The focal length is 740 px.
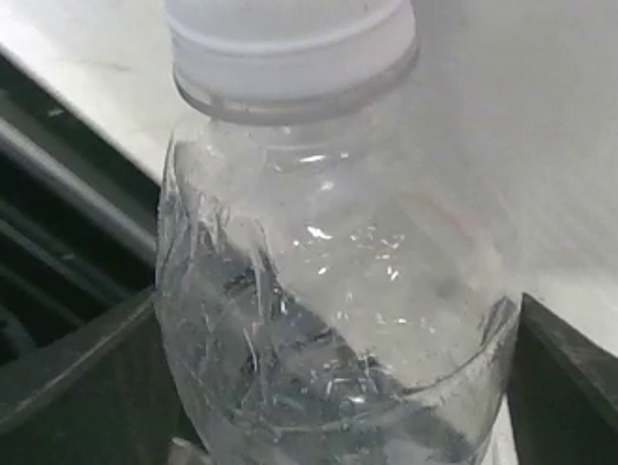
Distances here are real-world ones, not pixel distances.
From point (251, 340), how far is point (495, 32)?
0.063m

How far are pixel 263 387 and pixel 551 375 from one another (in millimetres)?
43

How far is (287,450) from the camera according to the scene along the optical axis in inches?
4.73

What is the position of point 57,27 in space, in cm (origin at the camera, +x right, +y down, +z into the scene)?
(-4.9, -4.0, 14.7)

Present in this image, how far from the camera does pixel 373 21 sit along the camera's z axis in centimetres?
9.4

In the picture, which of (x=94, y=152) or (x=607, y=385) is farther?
(x=94, y=152)

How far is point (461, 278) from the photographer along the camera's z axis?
11.8 cm

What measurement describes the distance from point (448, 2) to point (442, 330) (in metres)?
0.053

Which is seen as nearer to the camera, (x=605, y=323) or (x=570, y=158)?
(x=570, y=158)

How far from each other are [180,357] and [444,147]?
0.202ft

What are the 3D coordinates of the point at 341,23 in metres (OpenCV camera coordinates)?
(0.004, -0.026, 0.091)

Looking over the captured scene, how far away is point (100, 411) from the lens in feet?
0.338

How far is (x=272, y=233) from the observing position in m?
0.109

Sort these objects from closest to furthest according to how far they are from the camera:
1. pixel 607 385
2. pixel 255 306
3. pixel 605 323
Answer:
1. pixel 607 385
2. pixel 255 306
3. pixel 605 323

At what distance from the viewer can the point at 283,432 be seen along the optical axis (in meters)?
0.118

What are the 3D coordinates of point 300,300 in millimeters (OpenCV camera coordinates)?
(-1, 10, 110)

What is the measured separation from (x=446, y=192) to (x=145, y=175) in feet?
0.230

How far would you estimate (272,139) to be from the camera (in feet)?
0.343

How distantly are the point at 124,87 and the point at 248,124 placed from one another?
6.1cm

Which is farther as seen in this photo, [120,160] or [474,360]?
[120,160]

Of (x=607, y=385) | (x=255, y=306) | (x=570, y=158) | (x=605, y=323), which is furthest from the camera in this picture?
(x=605, y=323)

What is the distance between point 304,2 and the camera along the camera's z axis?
88 mm

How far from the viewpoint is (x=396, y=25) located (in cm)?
9.9
